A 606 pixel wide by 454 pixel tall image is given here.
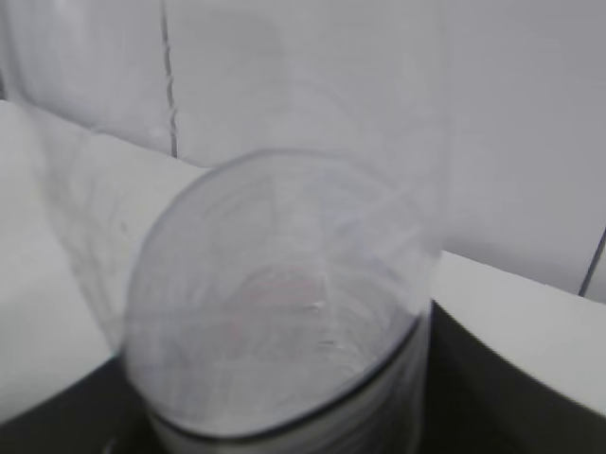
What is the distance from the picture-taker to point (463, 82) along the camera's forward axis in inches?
13.20

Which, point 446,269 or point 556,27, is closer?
point 556,27

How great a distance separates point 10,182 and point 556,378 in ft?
1.696

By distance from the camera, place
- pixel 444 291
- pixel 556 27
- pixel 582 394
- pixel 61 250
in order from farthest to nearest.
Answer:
1. pixel 61 250
2. pixel 444 291
3. pixel 556 27
4. pixel 582 394

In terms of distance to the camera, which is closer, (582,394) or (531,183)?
(582,394)

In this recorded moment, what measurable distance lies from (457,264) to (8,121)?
0.634m

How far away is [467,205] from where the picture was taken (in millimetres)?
368

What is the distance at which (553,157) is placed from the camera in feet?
1.055

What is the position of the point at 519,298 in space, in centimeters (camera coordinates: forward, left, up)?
(33.0, -15.1, -6.3)

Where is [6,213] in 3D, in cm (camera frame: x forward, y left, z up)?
(43.1, 27.5, -0.3)

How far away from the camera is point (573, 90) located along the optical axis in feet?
0.987

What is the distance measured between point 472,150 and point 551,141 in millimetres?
53

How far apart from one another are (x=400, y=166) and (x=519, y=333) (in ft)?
0.482

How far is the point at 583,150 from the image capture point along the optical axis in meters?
0.310

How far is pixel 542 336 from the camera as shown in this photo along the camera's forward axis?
0.297m

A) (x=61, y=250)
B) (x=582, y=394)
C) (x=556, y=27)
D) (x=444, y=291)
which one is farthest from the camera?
(x=61, y=250)

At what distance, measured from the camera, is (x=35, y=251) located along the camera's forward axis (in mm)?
378

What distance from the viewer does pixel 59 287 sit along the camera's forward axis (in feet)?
1.111

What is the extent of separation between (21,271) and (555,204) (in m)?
0.396

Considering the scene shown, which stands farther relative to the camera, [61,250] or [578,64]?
[61,250]

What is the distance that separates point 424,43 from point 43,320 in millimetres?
324

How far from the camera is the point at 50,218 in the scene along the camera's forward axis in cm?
42.6

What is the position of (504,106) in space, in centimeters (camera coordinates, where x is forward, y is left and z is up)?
(32.7, -13.9, 7.2)
